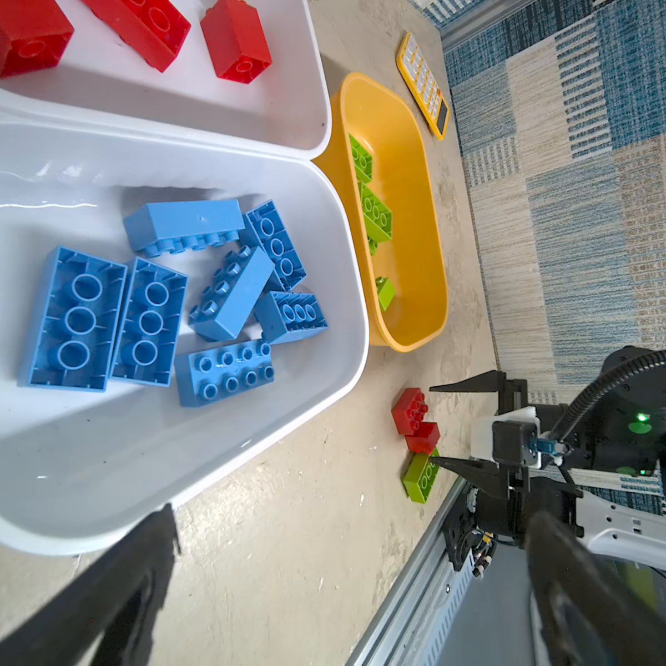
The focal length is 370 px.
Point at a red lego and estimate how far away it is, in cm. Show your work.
Position in the image: (237, 47)
Edge pixels: (208, 49), (263, 32)
Span in pixels = sqrt((263 - 208)**2 + (49 - 32)**2) = 58 px
True span ~ 4.3 cm
Depth = focal length * true span / span in pixels = 370 * 4.3 / 58 = 27.4 cm
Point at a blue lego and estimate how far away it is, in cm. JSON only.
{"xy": [82, 283], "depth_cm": 19.2}
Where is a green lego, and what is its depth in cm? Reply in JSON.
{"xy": [419, 479], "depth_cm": 43.5}
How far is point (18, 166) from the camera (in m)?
0.167
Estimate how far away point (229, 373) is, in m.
0.250
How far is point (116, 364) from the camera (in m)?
0.201
